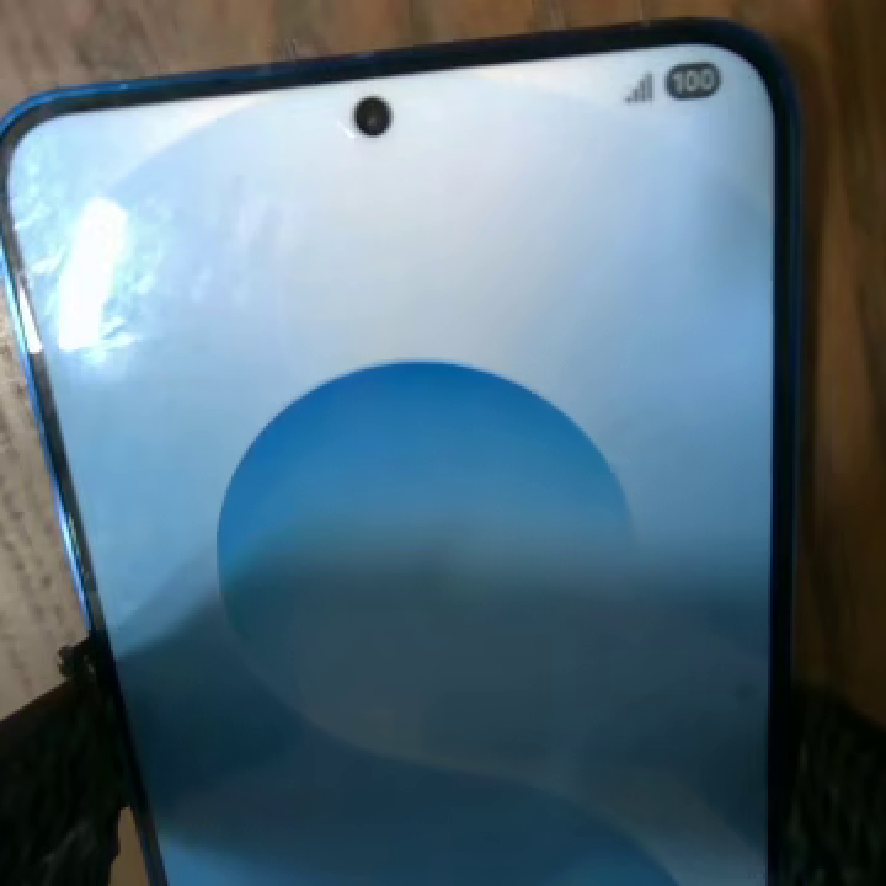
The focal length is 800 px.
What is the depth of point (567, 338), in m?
0.08
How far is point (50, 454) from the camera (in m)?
0.09
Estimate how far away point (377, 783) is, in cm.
9.2
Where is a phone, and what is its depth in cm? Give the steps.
Location: (399, 274)
Edge pixels: (49, 463), (792, 451)
Apparent size = sqrt((792 - 49)**2 + (463 - 451)**2) = 743 px
Physical size ~ 7.8 cm
Distance = focal length * physical size / apparent size = 800 * 7.8 / 743 = 8.4 cm
